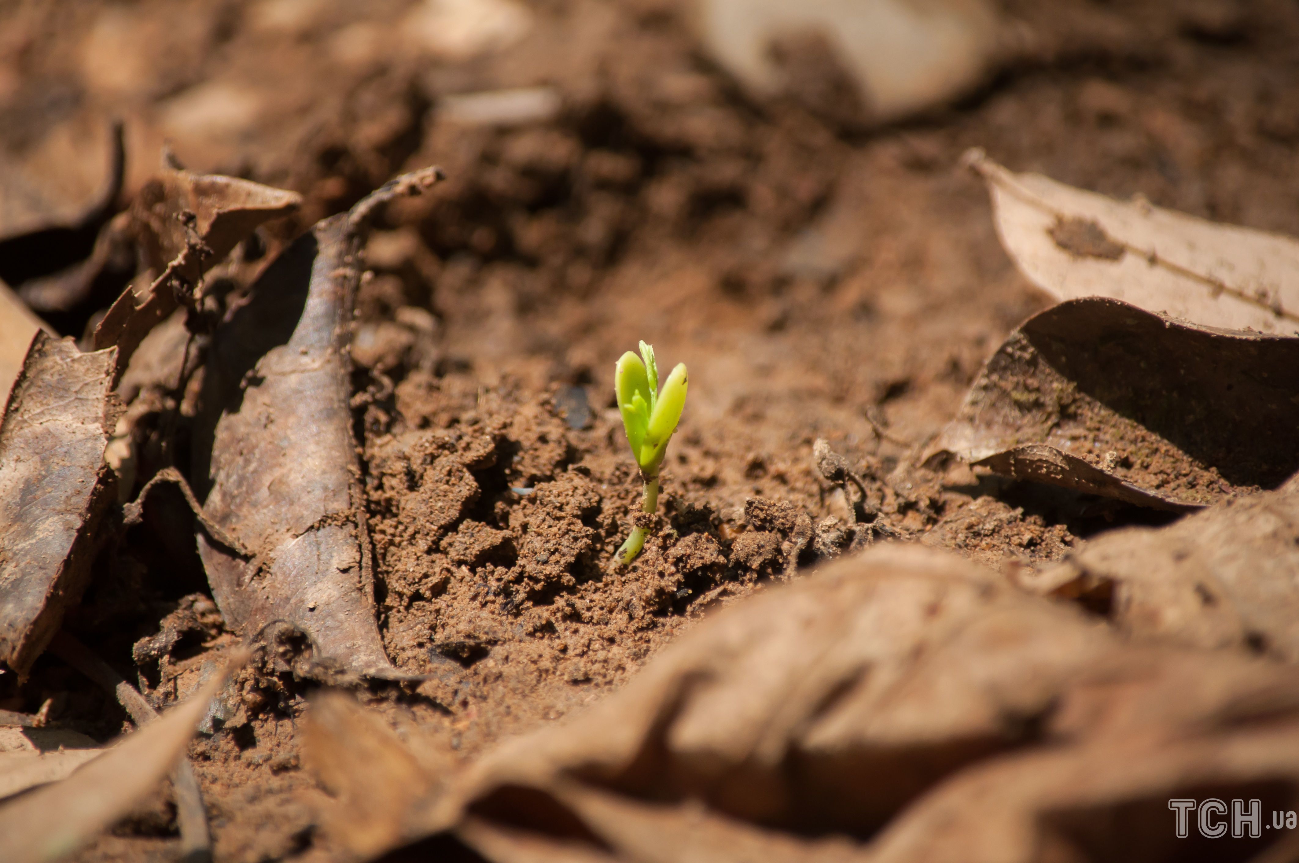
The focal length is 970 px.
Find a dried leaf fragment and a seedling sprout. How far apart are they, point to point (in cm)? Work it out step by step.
Dried leaf fragment: pixel (295, 450), depth: about 12.5 cm
Seedling sprout: pixel (647, 425), depth: about 11.8 cm
Difference across the image: about 4.5 cm
Depth difference = 12.5 - 11.8 = 0.7 cm
Straight-line distance = sqrt(difference across the image^2 + depth difference^2) = sqrt(4.5^2 + 0.7^2) = 4.6 cm
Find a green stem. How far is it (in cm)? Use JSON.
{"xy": [641, 532], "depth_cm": 12.0}
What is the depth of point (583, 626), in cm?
11.4
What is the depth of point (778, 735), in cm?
7.6
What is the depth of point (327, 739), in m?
0.09
